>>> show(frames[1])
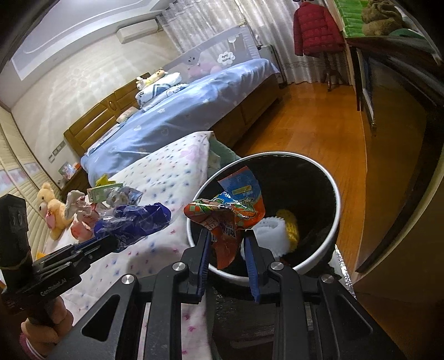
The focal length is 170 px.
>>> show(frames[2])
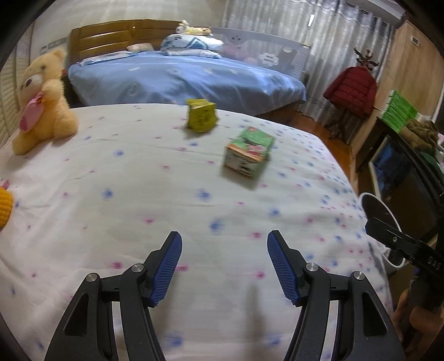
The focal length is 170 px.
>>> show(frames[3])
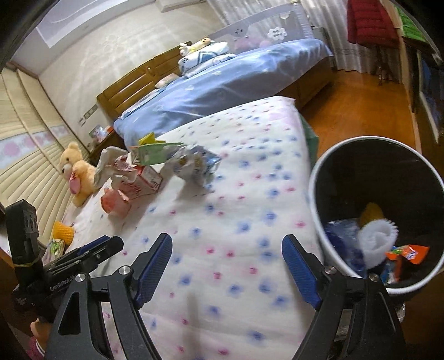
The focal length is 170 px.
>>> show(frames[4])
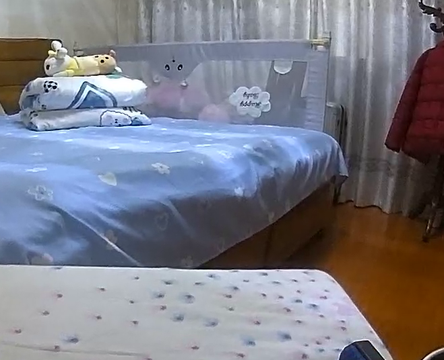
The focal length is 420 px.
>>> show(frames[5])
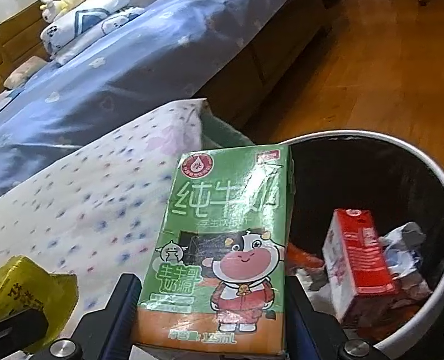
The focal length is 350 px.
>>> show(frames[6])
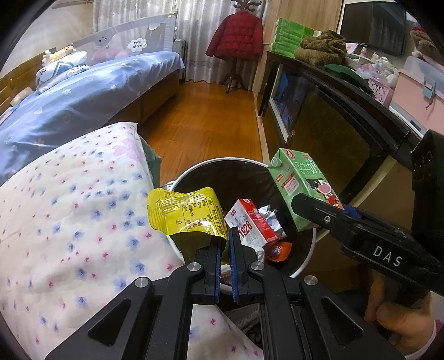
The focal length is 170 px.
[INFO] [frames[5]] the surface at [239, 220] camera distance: 113 mm
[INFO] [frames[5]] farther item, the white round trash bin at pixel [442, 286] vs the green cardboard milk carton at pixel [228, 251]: the white round trash bin
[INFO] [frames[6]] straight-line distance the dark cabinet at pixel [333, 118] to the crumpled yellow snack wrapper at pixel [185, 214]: 394 mm
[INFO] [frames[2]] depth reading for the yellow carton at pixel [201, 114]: 290 mm
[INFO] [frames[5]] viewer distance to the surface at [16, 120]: 683 mm
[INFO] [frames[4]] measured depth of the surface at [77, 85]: 1901 mm
